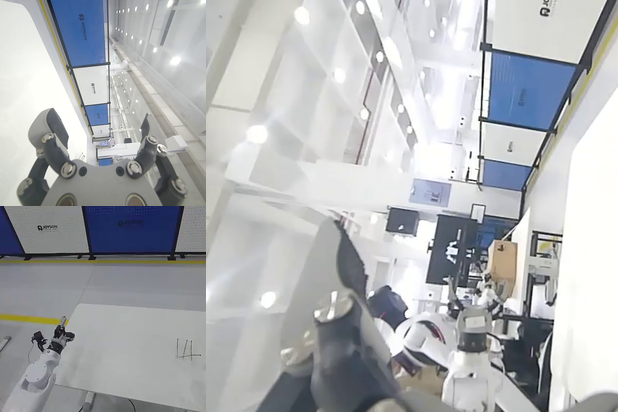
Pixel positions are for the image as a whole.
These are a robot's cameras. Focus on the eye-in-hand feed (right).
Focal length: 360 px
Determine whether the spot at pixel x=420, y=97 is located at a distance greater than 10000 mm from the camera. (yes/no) no
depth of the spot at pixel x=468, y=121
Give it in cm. 635.9 cm
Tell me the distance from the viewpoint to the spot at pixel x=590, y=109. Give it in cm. 261.0 cm
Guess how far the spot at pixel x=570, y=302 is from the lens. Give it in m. 0.668 m
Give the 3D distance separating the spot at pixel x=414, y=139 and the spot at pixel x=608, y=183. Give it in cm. 645.2 cm
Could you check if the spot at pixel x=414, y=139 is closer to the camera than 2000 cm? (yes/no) yes
